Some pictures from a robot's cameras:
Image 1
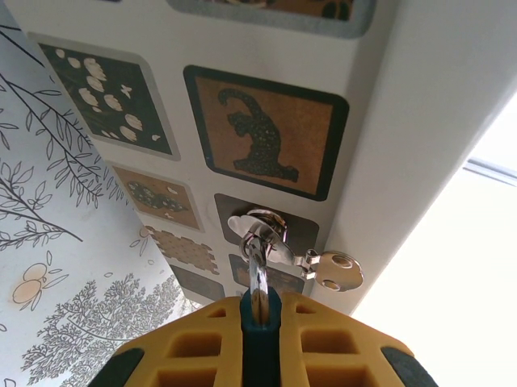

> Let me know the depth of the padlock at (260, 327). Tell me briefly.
Roughly 2.9 inches from the viewpoint.
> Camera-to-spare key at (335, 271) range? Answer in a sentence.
That's 3.4 inches.
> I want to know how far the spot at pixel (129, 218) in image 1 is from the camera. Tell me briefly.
Maybe 6.1 inches.
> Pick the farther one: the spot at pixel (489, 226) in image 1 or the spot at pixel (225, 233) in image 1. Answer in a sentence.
The spot at pixel (489, 226) in image 1 is deeper.
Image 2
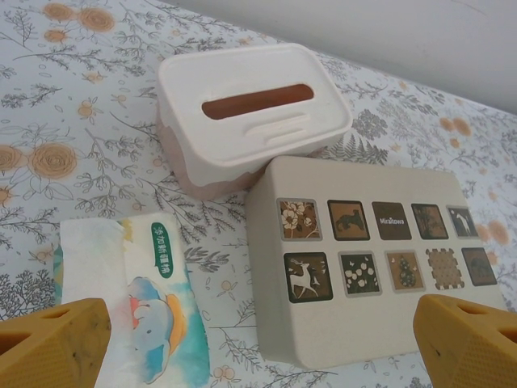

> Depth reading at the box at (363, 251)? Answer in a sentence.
It's about 11.2 inches away.
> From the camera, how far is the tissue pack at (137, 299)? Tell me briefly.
Approximately 8.9 inches.
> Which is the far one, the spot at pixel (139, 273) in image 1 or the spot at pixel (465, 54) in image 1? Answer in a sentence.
The spot at pixel (139, 273) in image 1 is the more distant one.
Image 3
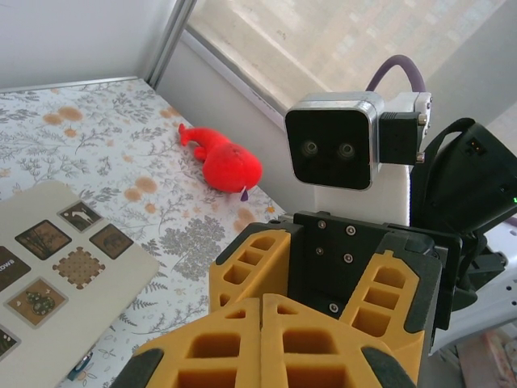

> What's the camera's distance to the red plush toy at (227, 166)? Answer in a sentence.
That's 25.6 inches.
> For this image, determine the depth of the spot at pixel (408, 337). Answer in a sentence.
The camera is 3.7 inches from the spot at pixel (408, 337).
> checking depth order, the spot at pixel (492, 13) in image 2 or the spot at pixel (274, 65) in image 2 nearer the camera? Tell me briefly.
The spot at pixel (274, 65) in image 2.
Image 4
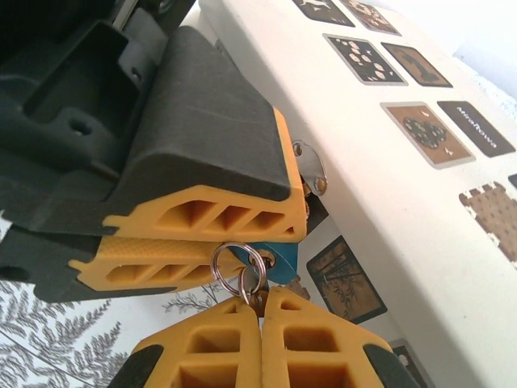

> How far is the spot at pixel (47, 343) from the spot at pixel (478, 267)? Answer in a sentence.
My estimate is 7.1 inches.
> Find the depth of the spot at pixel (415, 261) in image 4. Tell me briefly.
Roughly 3.8 inches from the viewpoint.
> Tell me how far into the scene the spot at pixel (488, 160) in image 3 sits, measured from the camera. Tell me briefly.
Approximately 7.3 inches.
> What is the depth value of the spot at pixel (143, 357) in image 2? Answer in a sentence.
Its depth is about 8.5 inches.
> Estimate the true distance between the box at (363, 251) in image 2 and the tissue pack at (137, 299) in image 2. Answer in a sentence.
My estimate is 7.6 inches.
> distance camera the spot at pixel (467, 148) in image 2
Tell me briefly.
Close to 22.0 inches.
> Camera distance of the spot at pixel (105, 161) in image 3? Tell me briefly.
About 22.7 inches.
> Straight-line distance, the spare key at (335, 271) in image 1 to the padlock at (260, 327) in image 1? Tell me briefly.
1.1 inches
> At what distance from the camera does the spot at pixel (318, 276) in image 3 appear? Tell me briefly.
6.9 inches, roughly.
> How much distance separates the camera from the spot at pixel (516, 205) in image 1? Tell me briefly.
Somewhere near 28.8 inches.
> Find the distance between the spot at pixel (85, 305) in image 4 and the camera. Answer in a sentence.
It's about 6.2 inches away.
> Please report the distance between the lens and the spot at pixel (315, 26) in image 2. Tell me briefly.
Around 20.5 inches.
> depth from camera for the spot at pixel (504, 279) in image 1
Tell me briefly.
Looks like 27.7 inches.
